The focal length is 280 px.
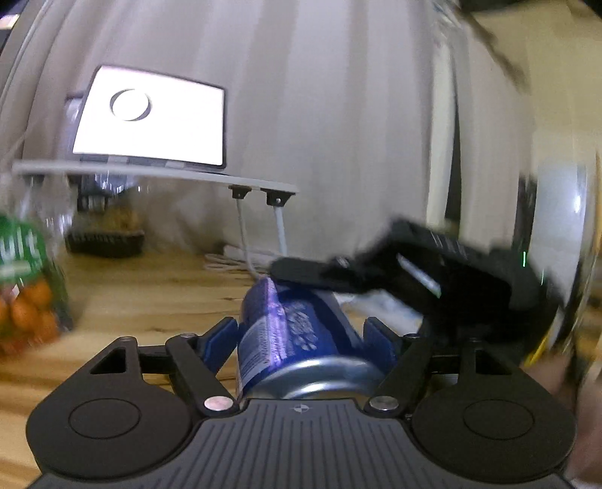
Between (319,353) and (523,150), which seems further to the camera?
(523,150)

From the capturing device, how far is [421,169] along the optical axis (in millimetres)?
989

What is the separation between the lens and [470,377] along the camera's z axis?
0.214 feet

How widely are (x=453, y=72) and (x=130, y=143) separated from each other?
5.034 ft

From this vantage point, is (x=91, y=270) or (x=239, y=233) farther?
(x=239, y=233)

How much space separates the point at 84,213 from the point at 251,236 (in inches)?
17.97

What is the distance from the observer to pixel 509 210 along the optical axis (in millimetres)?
1477

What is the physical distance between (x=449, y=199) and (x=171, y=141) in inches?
51.87

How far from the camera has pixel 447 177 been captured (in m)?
1.221

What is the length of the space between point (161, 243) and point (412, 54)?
46.65 inches

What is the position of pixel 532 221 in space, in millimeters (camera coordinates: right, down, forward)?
(1945, -285, 1756)

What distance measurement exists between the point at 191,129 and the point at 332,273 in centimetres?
35.1

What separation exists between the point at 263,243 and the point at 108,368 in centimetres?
73.1

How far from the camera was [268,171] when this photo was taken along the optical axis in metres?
0.743

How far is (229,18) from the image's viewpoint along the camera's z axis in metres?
0.575

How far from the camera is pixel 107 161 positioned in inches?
11.09

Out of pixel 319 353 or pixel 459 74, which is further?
pixel 459 74

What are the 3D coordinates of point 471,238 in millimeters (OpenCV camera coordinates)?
(840, -82, 1205)

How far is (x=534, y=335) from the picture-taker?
0.409 feet

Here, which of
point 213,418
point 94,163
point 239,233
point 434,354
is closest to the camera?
point 213,418

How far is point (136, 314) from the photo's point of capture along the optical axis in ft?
1.138

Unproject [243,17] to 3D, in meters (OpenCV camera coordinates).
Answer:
(-0.168, -0.692, 0.591)

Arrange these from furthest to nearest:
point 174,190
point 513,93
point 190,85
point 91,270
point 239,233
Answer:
point 513,93
point 239,233
point 174,190
point 91,270
point 190,85
